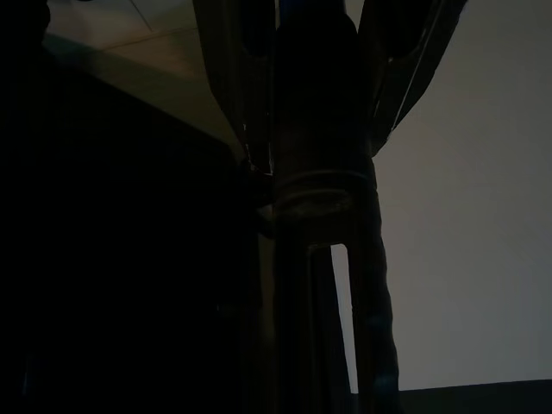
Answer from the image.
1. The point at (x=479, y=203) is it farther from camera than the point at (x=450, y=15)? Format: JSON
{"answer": true}
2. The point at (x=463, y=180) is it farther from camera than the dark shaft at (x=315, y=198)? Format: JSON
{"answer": true}
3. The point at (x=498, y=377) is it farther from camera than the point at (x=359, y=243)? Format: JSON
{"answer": true}
